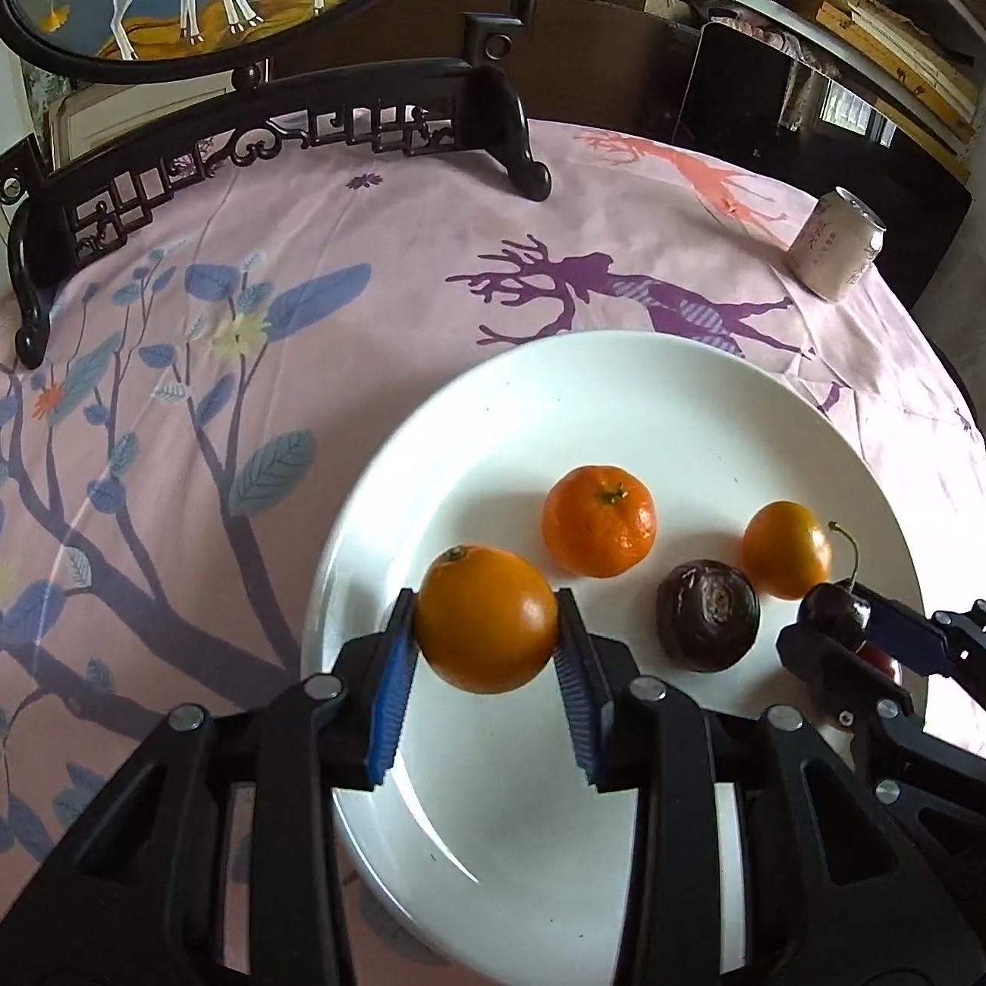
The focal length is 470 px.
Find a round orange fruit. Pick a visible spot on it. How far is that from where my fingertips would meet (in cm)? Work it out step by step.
Where the fingertips would meet: at (482, 602), depth ≈ 13.1 cm
Round orange fruit: at (485, 607), depth ≈ 10.0 cm
Forward = object depth − fingertip depth = 10.0 − 13.1 = -3.1 cm
Right of the fingertips ≈ 0.1 cm
Down from the fingertips ≈ -0.7 cm
Straight-line distance = √(forward² + right² + down²) = √((-3.1)² + 0.1² + (-0.7)²) = 3.2 cm
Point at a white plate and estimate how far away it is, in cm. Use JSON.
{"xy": [485, 840], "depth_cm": 11.3}
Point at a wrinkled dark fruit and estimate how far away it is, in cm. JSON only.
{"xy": [708, 610], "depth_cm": 13.8}
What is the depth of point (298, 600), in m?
0.151
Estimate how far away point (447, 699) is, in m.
0.135
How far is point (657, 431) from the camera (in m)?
0.185
